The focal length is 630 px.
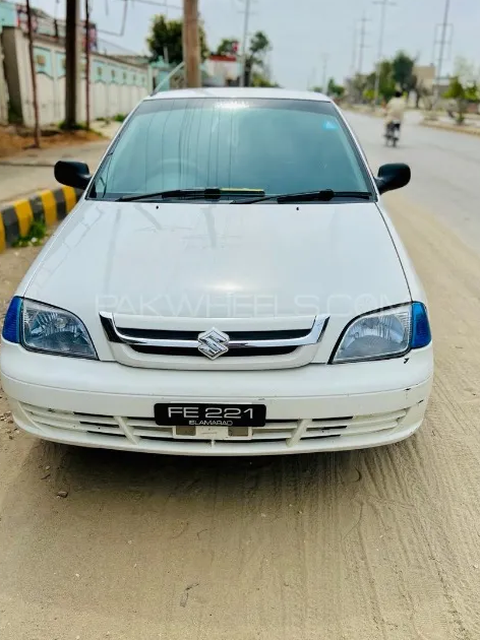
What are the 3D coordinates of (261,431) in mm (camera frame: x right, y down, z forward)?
(78, 395, 2239)

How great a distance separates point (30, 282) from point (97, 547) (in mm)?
1033

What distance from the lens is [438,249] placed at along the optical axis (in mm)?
6060

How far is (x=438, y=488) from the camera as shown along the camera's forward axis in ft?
8.39

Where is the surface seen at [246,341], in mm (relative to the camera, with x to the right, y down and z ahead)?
(23, 75, 2166)

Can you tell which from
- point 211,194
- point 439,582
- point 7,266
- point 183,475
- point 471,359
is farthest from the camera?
point 7,266

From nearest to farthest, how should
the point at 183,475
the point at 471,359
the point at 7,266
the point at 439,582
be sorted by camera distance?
1. the point at 439,582
2. the point at 183,475
3. the point at 471,359
4. the point at 7,266

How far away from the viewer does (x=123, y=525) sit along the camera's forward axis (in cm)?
235

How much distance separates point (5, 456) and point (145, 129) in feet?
6.45

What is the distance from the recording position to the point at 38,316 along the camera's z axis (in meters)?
2.38

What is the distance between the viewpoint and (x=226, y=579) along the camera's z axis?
2102 mm

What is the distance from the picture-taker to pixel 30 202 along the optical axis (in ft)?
21.8

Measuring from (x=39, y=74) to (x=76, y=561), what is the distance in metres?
15.5

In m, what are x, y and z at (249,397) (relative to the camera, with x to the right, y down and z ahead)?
(0.03, 0.26, 2.15)

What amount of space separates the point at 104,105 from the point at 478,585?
75.8 feet

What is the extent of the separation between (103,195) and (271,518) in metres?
1.82

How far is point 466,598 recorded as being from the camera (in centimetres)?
202

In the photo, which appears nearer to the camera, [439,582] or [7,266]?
[439,582]

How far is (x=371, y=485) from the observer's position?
8.47 feet

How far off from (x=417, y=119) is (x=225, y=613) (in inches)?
1872

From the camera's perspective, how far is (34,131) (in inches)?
543

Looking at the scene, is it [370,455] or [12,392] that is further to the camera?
[370,455]

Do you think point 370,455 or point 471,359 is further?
point 471,359
